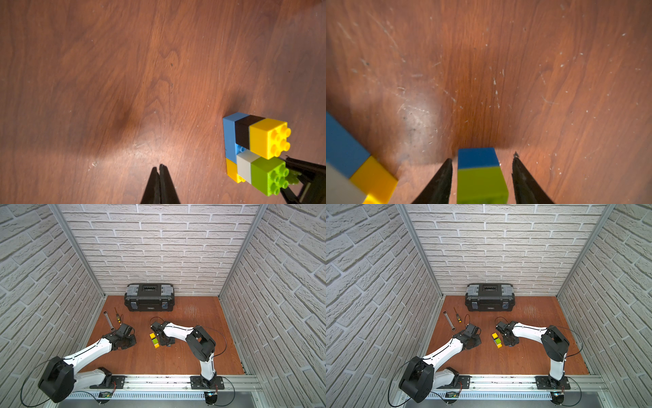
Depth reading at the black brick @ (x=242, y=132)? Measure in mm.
144
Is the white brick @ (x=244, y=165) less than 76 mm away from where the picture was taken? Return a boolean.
False
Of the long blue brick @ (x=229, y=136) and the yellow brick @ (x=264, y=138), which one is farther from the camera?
long blue brick
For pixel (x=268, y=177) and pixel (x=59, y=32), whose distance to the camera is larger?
pixel (x=268, y=177)
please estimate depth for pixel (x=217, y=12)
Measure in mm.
141
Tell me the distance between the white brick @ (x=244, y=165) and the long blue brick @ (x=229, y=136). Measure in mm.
38
